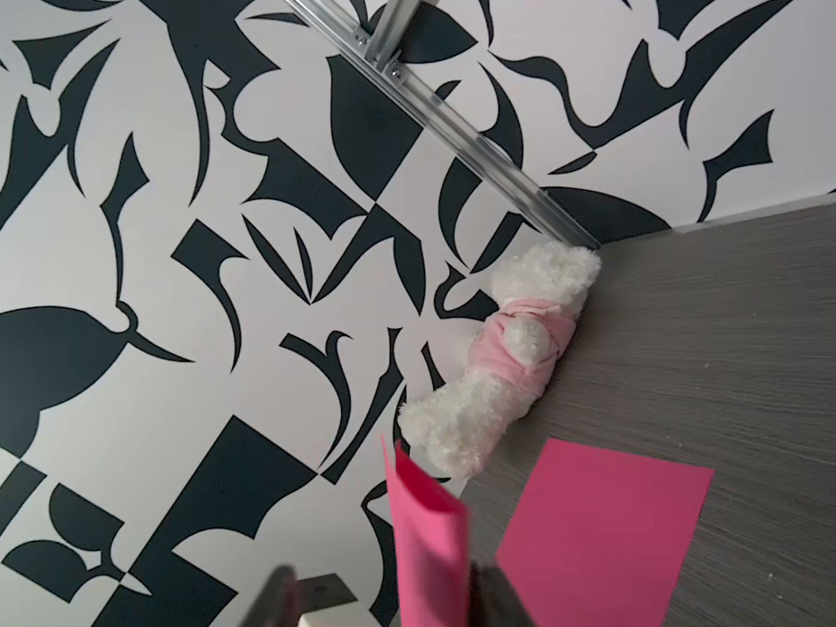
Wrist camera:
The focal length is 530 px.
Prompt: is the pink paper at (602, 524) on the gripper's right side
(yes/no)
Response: yes

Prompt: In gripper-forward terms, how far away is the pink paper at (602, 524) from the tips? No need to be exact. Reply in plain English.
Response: The along-axis distance from the fingertips to the pink paper at (602, 524) works out to 0.26 m.

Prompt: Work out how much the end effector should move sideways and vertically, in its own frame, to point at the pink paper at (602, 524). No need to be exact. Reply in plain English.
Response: Aligning the claw with the pink paper at (602, 524) in the gripper's own frame takes 0.17 m to the right and 0.29 m down.

